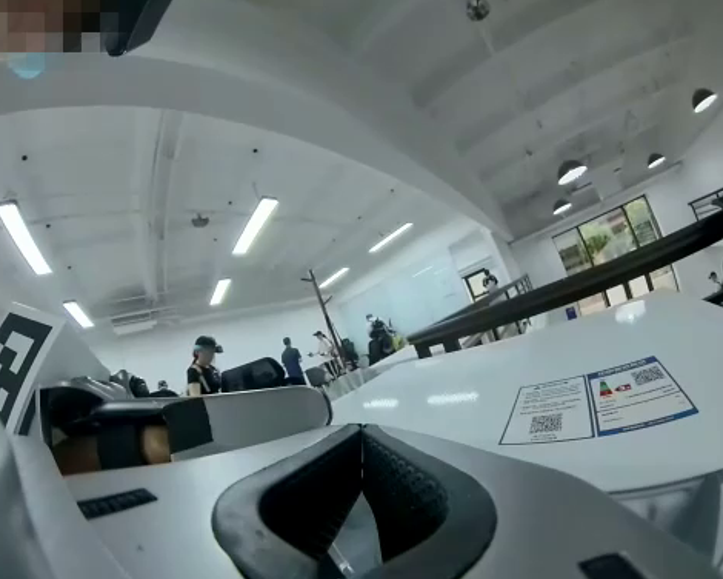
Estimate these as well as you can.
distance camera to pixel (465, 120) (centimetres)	284
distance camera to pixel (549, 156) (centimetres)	360
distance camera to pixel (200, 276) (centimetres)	428
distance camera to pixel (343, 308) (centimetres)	594
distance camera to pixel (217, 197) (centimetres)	294
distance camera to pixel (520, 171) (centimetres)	399
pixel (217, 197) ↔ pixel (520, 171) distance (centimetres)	548
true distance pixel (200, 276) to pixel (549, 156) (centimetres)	748
